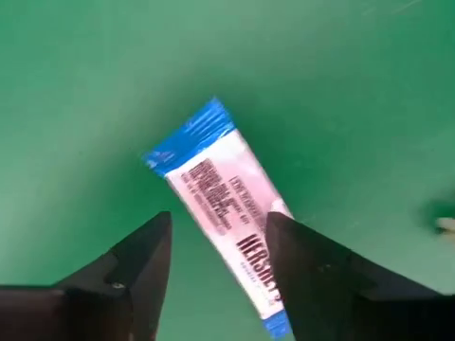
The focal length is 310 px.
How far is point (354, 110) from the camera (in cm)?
11.1
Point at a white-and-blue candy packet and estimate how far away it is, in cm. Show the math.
Position in the image: (209, 175)
Endpoints: (212, 243), (279, 195)
Apparent span = sqrt((279 - 212)^2 + (243 - 195)^2) = 82 px
True span ≈ 3.0 cm
Depth = focal length * true span / apparent span = 310 * 3.0 / 82 = 11.3 cm
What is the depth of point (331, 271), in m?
0.06
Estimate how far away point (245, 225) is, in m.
0.11
